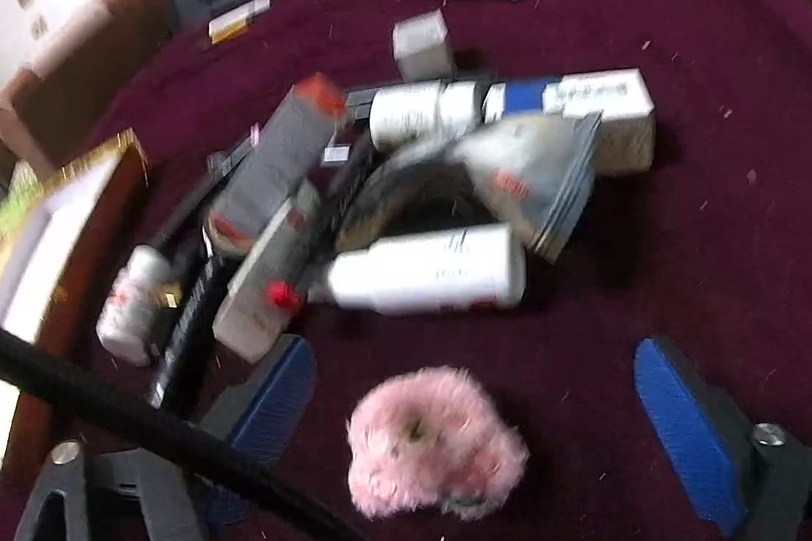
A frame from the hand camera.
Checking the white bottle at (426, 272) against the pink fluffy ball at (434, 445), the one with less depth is the pink fluffy ball.
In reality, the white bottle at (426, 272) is 29 mm wide.
